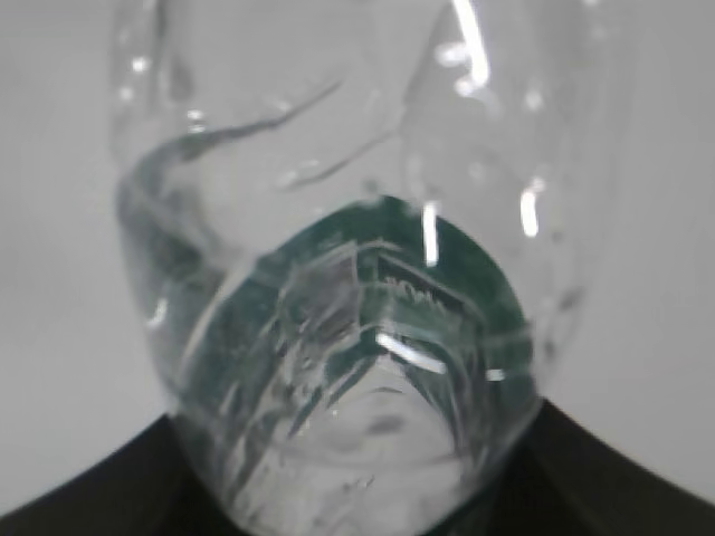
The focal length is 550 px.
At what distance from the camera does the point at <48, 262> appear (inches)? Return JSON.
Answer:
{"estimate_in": 13.3}
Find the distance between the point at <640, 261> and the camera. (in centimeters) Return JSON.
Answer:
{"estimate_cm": 35.6}
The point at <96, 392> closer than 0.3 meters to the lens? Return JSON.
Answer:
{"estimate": false}
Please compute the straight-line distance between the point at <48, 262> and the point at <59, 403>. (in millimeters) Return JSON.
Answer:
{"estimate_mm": 102}
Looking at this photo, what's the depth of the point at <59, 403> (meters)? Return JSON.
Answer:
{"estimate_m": 0.371}
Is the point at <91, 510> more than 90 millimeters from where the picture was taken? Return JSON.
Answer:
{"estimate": false}
